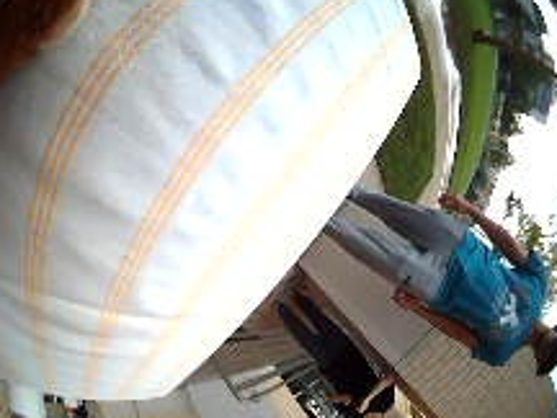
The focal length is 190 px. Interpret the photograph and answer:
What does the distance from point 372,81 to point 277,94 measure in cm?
10.9

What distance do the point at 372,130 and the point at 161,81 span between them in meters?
0.194

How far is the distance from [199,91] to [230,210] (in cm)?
7.8

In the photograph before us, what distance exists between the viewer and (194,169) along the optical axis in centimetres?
10.2

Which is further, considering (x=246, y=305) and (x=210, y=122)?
(x=246, y=305)

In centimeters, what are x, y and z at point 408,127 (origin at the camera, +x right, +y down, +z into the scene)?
(140.1, -85.6, 175.7)

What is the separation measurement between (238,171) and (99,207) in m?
0.085

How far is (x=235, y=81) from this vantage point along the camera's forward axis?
91 mm

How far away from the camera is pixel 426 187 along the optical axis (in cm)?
291.4

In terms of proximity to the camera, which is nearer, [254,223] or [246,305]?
[254,223]

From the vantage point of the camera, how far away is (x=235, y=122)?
10.3 centimetres

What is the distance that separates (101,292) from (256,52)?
0.185 metres

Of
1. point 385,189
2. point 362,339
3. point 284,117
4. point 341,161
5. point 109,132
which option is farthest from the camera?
point 385,189

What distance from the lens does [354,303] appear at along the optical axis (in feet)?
4.374

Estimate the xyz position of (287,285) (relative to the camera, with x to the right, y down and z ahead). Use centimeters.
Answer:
(9.6, 75.1, 184.6)

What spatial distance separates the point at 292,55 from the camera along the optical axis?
10.0 centimetres

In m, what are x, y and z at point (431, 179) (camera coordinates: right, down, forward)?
(2.714, -0.519, 2.887)

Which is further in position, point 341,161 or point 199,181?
point 341,161

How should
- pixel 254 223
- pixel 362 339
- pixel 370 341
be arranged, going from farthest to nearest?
pixel 362 339
pixel 370 341
pixel 254 223

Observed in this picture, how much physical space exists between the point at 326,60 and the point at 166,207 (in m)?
0.145

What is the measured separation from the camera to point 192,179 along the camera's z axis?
10.4 centimetres

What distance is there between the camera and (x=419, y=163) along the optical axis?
2.435m

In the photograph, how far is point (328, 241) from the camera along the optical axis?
5.452ft
